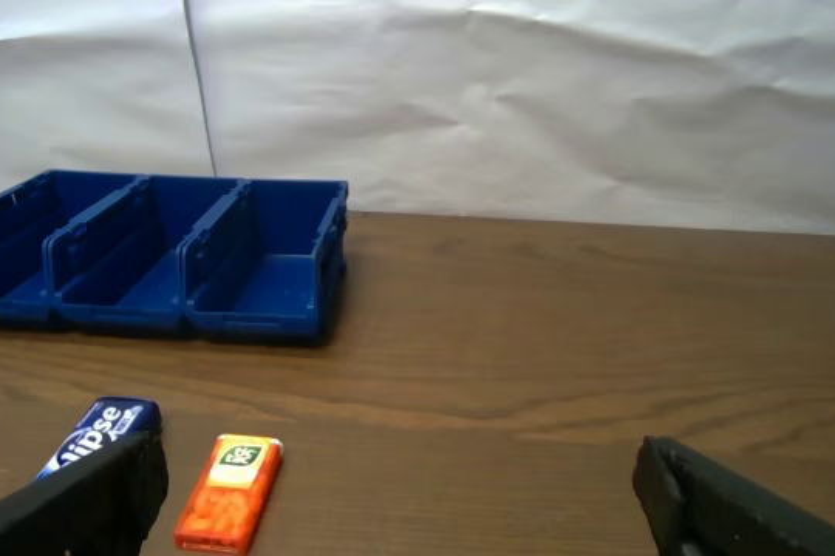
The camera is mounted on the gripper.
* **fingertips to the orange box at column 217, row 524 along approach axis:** 0.086 m.
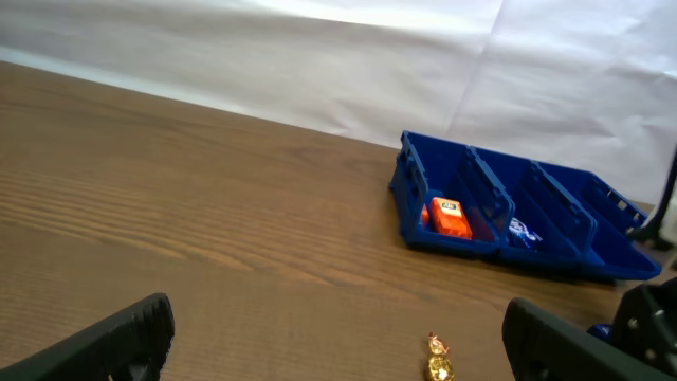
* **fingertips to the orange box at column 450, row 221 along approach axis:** 0.278 m.
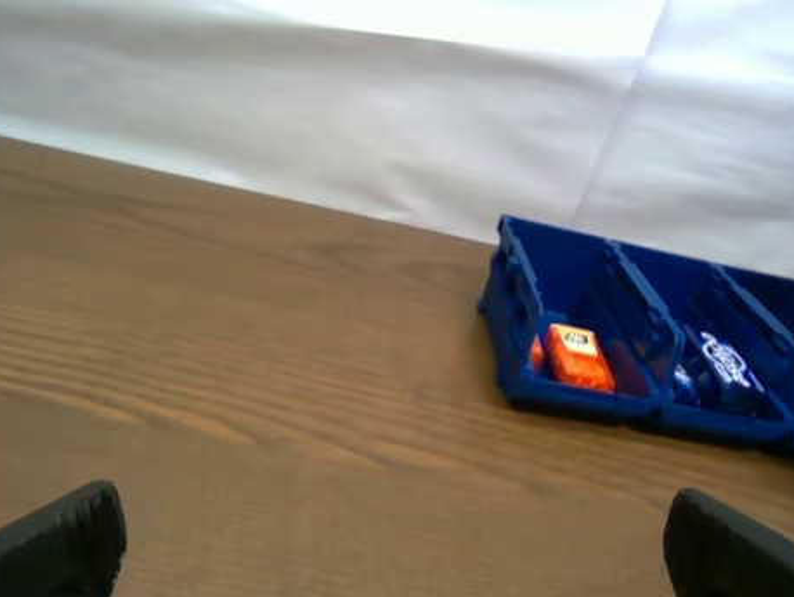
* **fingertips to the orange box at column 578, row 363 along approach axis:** 0.278 m.
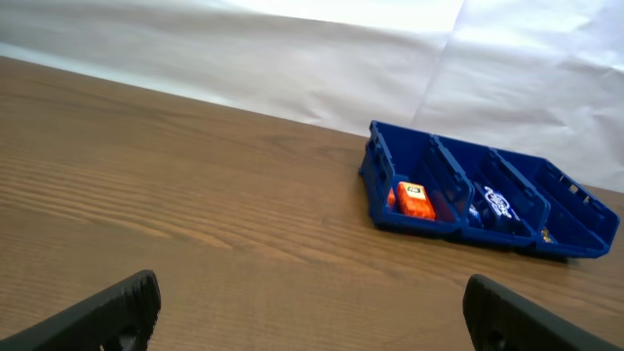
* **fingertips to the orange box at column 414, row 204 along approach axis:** 0.278 m.
